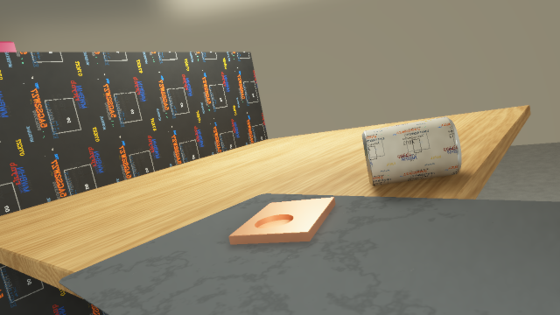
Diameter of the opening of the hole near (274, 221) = 4.2 cm
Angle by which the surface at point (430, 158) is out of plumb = 9°
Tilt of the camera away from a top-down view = 83°
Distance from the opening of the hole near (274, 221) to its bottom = 0.6 cm
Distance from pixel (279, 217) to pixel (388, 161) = 15.2 cm
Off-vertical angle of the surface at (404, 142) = 30°
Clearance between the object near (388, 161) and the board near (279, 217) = 6.1 cm
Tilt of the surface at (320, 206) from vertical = 89°
